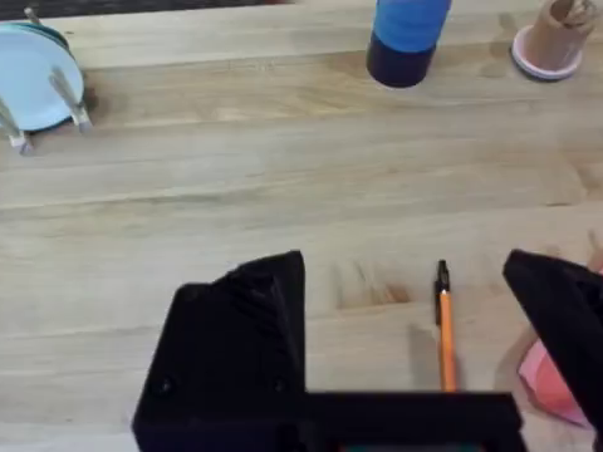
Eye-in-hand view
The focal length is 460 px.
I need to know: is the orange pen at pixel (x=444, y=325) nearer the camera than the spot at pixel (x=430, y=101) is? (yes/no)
yes

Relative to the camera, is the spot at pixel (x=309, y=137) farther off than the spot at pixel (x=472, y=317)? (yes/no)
yes

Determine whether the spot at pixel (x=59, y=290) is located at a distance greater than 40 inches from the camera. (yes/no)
no

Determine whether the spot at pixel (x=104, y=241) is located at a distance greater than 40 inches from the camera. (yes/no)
no

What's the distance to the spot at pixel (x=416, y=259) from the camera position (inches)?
18.1

